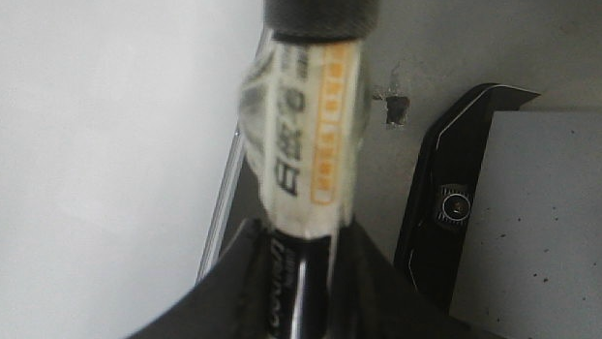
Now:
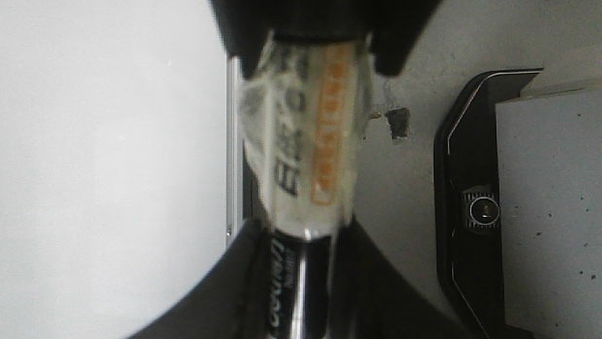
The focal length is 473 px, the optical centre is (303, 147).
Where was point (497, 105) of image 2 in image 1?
[496, 112]
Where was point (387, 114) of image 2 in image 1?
[388, 99]
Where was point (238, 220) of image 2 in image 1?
hidden
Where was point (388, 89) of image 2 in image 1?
[395, 75]
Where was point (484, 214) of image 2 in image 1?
[455, 210]
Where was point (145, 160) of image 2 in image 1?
[187, 31]
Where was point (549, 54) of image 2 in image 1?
[553, 83]
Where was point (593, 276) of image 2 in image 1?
[546, 279]
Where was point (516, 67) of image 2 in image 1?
[519, 86]
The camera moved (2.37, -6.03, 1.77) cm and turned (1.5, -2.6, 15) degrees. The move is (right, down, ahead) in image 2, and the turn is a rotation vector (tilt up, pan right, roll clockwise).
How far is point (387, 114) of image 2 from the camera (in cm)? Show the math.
Same point in image 1: (388, 99)
Lens distortion: small
With the camera's turn undone = (388, 99) rotated by (-1.5, 2.6, -15) degrees = (396, 88)
Parallax in y = 88 - 114 = -26 px
Pixels from centre = 88 - 147 = -59 px
Depth = (focal length * move down - pixels from centre * move ahead) / parallax = (473 * (-6.03) - (-59) * 1.77) / (-26) = (-2852.19 - (-104.43)) / (-26) = -2747.76 / (-26) = 105.7 cm
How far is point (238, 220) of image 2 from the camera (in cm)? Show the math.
Same point in image 1: hidden, so can't triangulate
Estimated depth ≈ 37.2 cm
